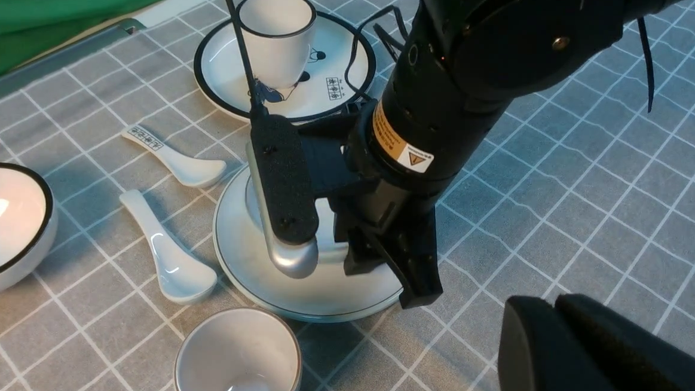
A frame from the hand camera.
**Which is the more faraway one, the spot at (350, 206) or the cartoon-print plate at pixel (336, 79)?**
The cartoon-print plate at pixel (336, 79).

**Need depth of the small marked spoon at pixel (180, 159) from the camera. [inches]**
19.5 inches.

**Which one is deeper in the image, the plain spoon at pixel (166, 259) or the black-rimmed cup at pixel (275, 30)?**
The black-rimmed cup.

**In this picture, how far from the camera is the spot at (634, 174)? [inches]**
20.6 inches.

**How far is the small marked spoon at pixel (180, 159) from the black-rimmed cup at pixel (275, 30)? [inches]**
6.3 inches.

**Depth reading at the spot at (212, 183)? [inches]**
19.0 inches.

